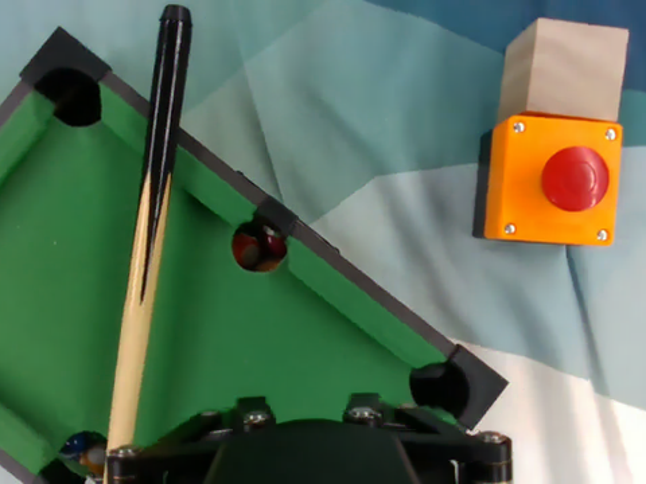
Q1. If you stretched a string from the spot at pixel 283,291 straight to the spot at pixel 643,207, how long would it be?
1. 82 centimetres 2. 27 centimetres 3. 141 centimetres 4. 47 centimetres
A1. 2

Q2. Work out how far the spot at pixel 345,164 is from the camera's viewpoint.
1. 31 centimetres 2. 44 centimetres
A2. 2

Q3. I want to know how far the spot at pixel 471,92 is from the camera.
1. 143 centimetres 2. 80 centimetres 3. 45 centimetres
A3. 3

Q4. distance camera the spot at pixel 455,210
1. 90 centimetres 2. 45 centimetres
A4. 2

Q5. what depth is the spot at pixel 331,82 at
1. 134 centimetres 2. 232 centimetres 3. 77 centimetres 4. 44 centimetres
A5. 4

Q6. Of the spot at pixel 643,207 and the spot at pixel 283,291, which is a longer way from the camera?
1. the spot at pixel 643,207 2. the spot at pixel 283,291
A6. 1

